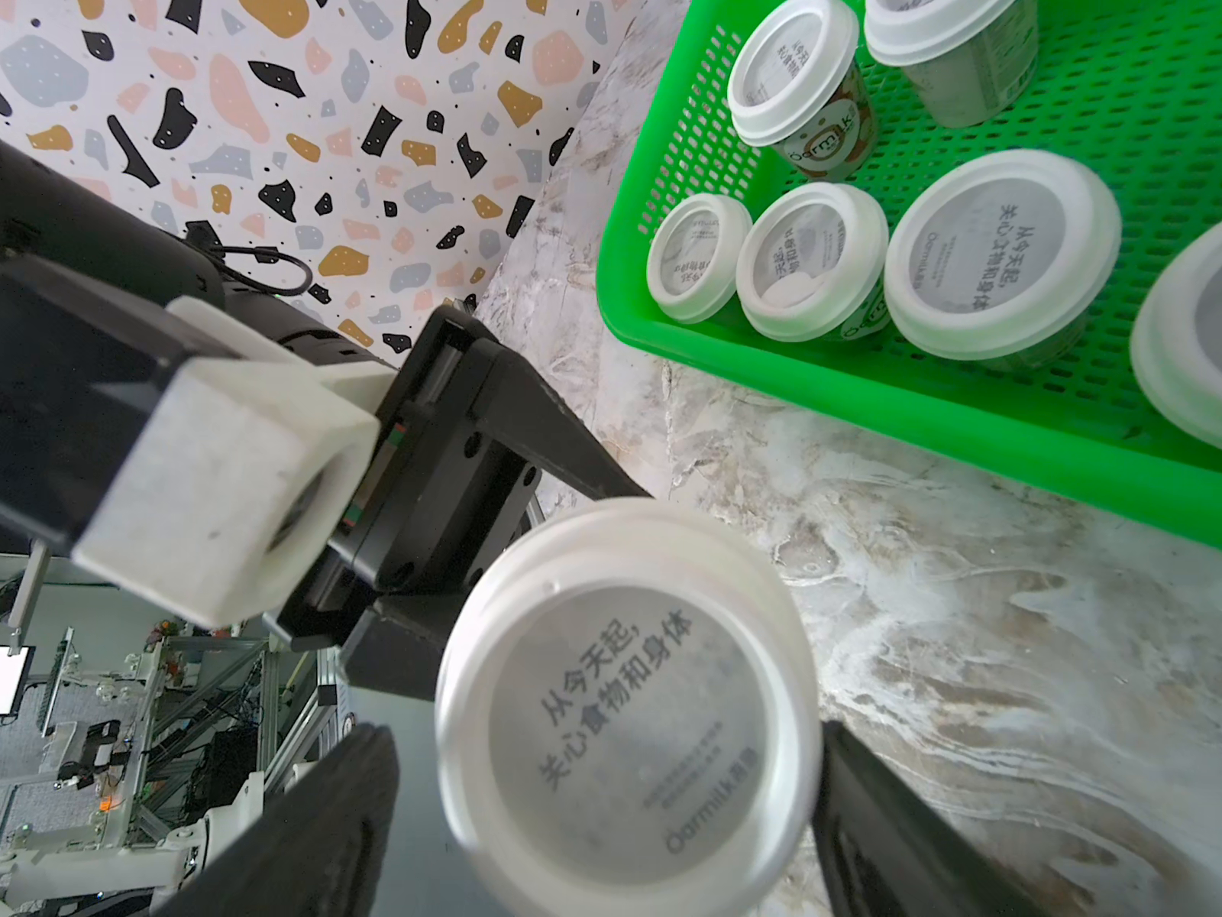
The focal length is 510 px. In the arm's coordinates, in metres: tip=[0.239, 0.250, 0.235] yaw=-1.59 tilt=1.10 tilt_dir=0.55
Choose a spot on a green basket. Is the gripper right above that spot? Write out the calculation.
Green basket: pixel (1188, 97)
Spot straight below the gripper: (603, 748)
Gap right in the image ≈ 0.140 m
Gap up in the image ≈ 0.224 m
Image right, in the arm's axes = (cos(yaw), sin(yaw)) = (cos(-1.59), sin(-1.59)) = (-0.019, -1.000)
Image up, in the arm's axes = (-sin(yaw), cos(yaw)) = (1.000, -0.019)
Move = gap right * image right + gap up * image up = 0.140 * (-0.019, -1.000) + 0.224 * (1.000, -0.019) = (0.221, -0.144) m
Target = tip + move = (0.239, 0.250) + (0.221, -0.144) = (0.460, 0.106) m
Length of the move = sqrt(0.221^2 + (-0.144)^2) = 0.264 m
Lined up (within 0.02 m)? 0.264 >= 0.02, so no
